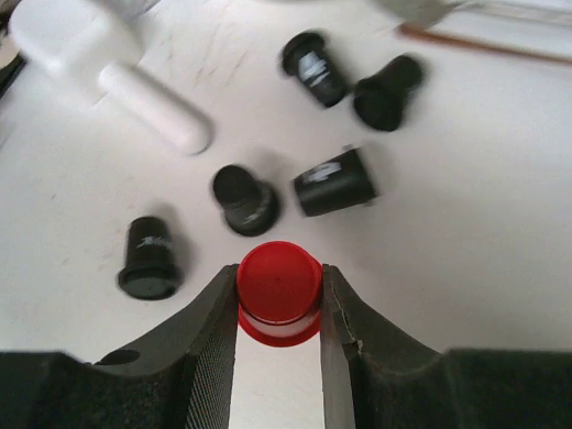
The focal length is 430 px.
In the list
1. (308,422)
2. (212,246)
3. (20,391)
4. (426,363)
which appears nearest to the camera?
(20,391)

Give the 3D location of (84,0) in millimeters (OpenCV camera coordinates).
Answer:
(-144, -152, 307)

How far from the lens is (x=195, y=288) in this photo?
0.25 m

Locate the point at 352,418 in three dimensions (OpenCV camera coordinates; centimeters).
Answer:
(1.0, 3.0, 6.2)

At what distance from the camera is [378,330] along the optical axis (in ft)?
0.29

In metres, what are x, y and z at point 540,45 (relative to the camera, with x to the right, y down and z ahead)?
(0.160, -0.106, 0.274)

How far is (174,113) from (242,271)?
0.626 feet

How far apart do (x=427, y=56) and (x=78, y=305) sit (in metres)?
0.27

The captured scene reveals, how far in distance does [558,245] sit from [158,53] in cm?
29.7

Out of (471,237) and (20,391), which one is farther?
(471,237)

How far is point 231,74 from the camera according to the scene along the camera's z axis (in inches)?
12.22

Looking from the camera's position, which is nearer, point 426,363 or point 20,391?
point 20,391

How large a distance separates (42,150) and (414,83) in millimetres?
264

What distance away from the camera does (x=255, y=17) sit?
0.33m

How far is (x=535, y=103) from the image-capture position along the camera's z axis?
0.26 meters

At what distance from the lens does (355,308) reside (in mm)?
103

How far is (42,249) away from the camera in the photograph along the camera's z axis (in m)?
0.28

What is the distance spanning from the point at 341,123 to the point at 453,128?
0.07 m

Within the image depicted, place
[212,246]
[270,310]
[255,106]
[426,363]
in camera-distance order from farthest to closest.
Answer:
[255,106] > [212,246] > [270,310] > [426,363]

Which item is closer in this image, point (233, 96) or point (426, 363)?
point (426, 363)

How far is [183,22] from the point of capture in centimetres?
33.9

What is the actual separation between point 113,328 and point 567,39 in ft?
1.08

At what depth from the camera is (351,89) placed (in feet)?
0.94
